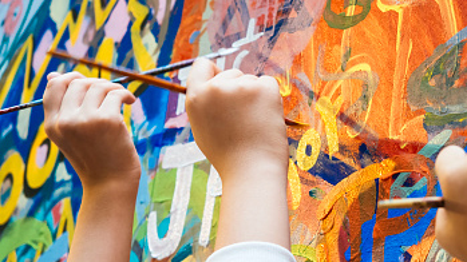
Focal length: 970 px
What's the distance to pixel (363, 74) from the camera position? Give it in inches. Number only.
26.5
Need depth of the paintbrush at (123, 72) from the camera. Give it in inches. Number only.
23.0
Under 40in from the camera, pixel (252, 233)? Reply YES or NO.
YES
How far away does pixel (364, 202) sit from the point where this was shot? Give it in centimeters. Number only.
65.0
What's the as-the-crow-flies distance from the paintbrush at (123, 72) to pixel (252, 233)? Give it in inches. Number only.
5.7
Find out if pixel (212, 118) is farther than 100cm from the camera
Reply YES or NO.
NO
